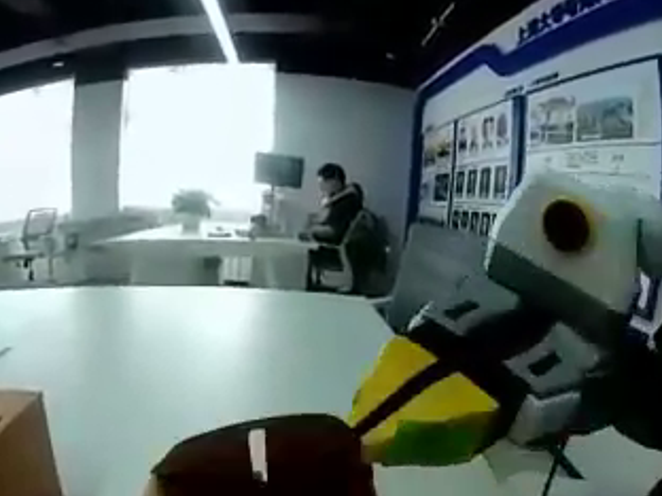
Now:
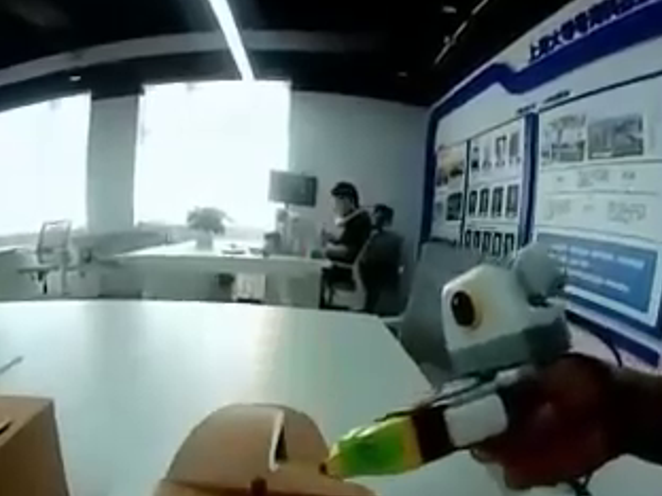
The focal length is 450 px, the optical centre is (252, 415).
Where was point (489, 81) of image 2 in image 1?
[476, 63]
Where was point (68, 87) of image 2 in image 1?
[52, 74]
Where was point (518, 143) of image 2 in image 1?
[506, 124]
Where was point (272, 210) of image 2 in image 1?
[258, 192]
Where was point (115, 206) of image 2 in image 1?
[100, 192]
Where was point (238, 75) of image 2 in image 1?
[223, 58]
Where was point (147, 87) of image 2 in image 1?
[131, 72]
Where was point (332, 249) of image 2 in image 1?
[318, 230]
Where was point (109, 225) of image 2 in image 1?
[94, 211]
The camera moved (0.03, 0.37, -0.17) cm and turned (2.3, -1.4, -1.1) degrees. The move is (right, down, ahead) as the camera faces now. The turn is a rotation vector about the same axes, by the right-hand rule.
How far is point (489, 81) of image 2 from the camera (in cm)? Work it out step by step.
Match in image 1: (476, 63)
Lens distortion: too large to triangulate
Depth ≈ 195.0 cm
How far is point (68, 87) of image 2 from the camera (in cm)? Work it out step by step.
Match in image 1: (52, 74)
Lens distortion: too large to triangulate
Depth ≈ 347.2 cm
